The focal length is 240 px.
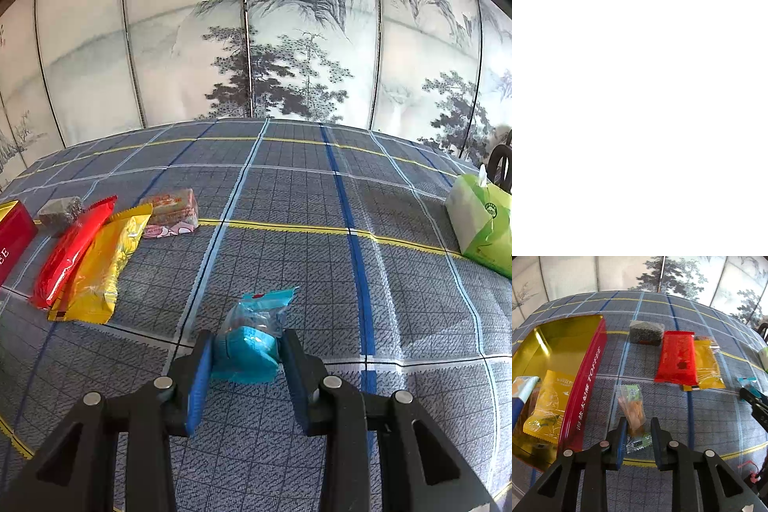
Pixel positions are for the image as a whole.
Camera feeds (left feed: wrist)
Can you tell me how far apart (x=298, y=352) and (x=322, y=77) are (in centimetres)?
96.3

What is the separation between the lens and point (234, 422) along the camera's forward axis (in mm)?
94

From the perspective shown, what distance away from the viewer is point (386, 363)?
0.356ft

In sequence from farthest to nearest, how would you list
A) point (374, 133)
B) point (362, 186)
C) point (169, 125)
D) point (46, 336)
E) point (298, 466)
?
1. point (169, 125)
2. point (374, 133)
3. point (362, 186)
4. point (46, 336)
5. point (298, 466)

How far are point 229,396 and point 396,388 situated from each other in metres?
0.09

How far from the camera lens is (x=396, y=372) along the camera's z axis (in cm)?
10.5

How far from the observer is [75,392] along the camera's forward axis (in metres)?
0.10

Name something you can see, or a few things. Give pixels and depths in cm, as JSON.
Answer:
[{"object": "blue snack packet", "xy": [255, 335], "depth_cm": 9.9}, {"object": "pink-wrapped bar", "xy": [172, 211], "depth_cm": 17.7}]

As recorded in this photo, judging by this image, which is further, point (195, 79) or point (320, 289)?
point (195, 79)

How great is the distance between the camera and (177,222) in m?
0.18

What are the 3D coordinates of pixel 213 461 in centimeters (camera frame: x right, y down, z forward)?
(-1.8, 9.3, 7.9)

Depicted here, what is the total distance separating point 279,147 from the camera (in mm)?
318

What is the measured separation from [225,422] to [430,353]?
124 millimetres

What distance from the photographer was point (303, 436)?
8.9 centimetres

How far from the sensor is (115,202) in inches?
9.22

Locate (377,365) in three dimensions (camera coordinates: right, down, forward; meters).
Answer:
(0.066, 0.057, 0.108)

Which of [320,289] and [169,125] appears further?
[169,125]

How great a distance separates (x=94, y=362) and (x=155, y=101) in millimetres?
1059
